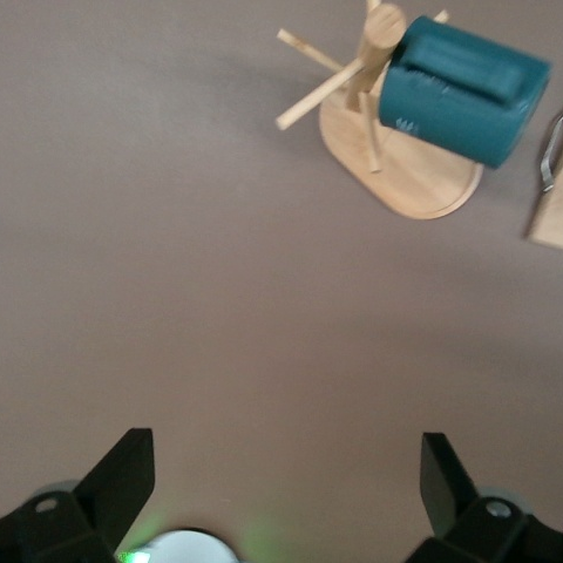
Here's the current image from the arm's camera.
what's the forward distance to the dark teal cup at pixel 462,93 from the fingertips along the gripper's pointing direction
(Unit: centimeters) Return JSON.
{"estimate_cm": 15.0}
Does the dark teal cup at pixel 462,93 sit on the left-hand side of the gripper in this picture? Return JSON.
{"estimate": false}
